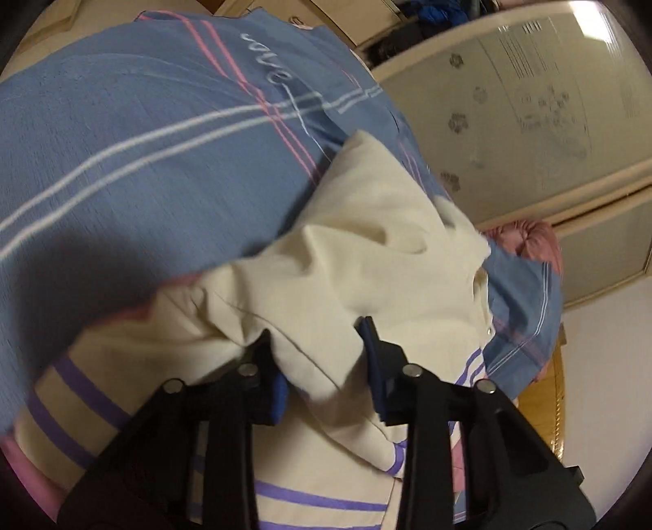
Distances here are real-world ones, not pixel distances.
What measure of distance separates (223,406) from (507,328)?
0.789 metres

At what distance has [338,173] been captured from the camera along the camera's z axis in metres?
0.155

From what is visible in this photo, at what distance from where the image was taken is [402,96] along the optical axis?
0.645 meters

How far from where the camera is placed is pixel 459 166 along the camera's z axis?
2.514 ft

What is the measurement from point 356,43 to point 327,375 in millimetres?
898

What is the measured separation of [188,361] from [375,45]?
89.8cm

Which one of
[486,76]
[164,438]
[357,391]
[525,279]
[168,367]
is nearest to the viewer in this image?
[164,438]

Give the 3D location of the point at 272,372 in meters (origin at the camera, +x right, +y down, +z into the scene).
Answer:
(-0.018, 0.038, 0.078)

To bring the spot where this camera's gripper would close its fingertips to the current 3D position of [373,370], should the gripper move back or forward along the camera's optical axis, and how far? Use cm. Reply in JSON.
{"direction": "back", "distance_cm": 4.7}

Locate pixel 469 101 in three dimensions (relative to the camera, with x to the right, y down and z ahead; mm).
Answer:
(452, -498, 582)

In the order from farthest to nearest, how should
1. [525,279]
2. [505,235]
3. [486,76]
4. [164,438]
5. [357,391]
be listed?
[505,235], [525,279], [486,76], [357,391], [164,438]

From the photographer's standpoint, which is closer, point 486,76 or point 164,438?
point 164,438

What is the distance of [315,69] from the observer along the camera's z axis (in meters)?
0.211

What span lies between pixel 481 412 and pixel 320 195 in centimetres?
13.0

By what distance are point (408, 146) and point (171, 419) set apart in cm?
43.8

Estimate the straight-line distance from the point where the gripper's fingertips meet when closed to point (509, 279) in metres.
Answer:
0.779

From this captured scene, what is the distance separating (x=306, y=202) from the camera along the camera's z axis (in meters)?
0.140

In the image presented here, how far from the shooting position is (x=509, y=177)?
720mm

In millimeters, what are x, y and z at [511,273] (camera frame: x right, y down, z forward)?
(606, 47, 660)

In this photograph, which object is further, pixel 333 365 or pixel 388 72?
pixel 388 72

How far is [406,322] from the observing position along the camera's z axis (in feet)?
0.434

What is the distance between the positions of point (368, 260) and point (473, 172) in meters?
0.880

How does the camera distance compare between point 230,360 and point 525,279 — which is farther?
point 525,279

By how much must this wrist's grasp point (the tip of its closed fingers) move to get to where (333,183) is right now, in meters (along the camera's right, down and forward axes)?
(0.005, -0.081, 0.018)

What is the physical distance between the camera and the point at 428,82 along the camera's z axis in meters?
0.583

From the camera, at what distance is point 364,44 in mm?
578

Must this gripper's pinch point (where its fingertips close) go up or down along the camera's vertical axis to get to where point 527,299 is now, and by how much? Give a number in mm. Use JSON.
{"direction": "down", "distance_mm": 90}
